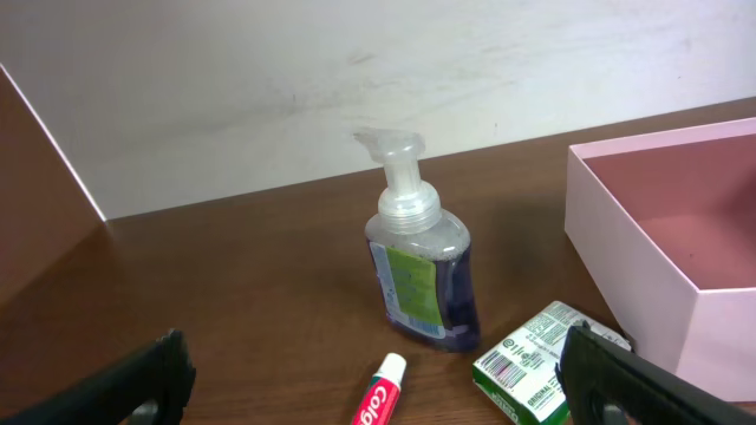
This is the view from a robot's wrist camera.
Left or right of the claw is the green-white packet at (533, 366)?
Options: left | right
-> right
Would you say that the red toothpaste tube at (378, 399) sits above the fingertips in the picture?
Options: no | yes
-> no
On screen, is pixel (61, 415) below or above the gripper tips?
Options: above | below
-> below
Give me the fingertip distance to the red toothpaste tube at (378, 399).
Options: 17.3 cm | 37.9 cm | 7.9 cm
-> 17.3 cm
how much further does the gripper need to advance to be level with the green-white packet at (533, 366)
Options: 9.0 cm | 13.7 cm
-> 9.0 cm
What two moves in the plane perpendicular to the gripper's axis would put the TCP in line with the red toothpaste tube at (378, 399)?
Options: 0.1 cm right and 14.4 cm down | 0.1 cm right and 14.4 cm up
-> 0.1 cm right and 14.4 cm down
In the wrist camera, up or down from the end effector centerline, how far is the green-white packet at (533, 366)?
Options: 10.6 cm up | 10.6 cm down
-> 10.6 cm down
